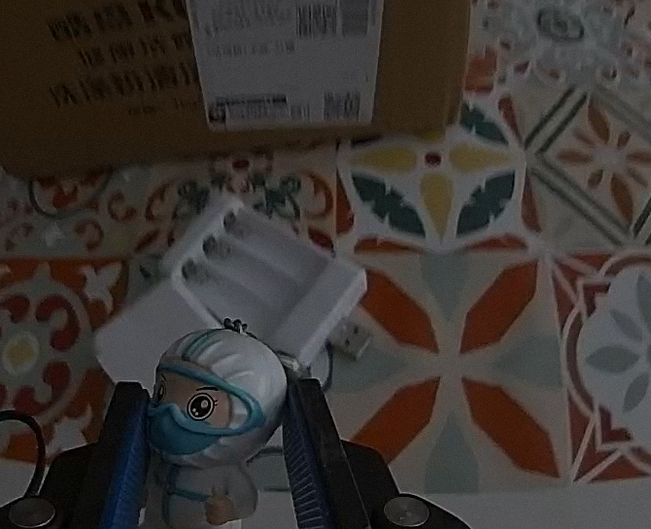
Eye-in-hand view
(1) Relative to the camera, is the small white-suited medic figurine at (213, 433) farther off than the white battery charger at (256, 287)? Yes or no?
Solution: No.
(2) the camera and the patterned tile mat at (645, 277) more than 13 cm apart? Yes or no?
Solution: Yes.
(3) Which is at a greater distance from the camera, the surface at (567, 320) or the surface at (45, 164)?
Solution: I think the surface at (45, 164).
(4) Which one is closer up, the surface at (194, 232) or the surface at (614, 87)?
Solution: It looks like the surface at (194, 232) is nearer.
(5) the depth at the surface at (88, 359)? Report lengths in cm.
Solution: Approximately 24.1 cm.
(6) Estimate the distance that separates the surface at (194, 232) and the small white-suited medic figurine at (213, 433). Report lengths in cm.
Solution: Roughly 15.8 cm in a straight line.
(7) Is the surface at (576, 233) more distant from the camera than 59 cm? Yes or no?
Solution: No.
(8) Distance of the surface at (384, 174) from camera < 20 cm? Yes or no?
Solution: No.
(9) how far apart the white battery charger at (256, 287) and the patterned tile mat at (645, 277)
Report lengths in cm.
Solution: roughly 17.2 cm
